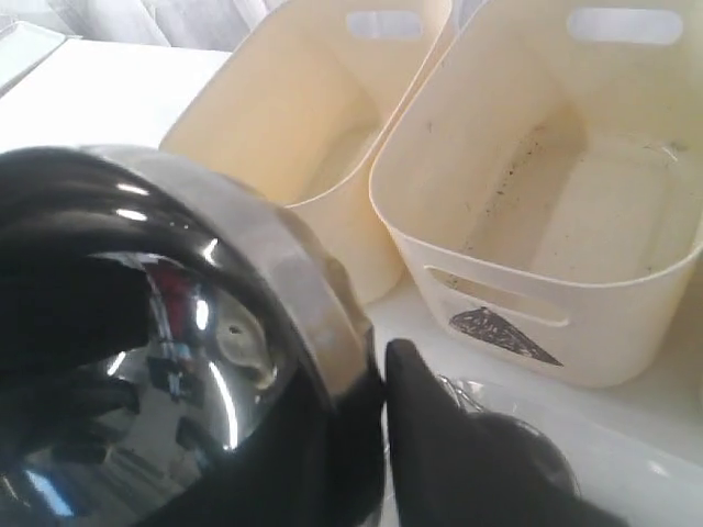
1. How far off is pixel [614, 146] from whoever took this picture in m? A rough figure will do. Tell me briefly.
Roughly 0.48 m from the viewpoint.
2. Work out how far pixel [36, 105] is from the camera's viewpoint. (Unit: m) A rough figure will do. Tell me briefly.
Depth: 0.91 m.
3. Tell me the distance from the viewpoint to pixel [459, 258]. (Unit: m) A rough figure will do. Answer in a sentence.
It's roughly 0.28 m from the lens.
